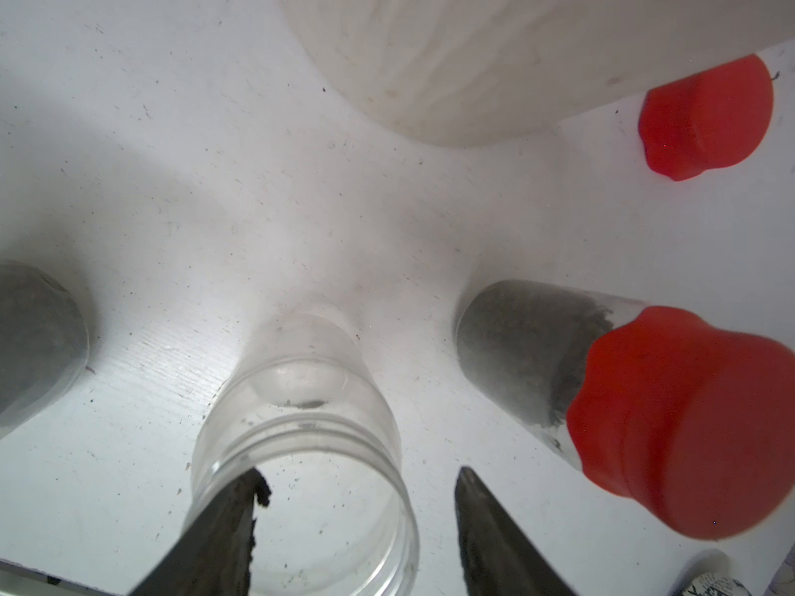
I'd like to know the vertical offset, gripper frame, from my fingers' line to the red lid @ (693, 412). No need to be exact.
2 centimeters up
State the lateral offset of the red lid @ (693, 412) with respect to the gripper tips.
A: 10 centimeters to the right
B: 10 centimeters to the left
A: 10 centimeters to the right
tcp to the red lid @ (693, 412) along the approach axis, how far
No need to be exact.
1 centimeter
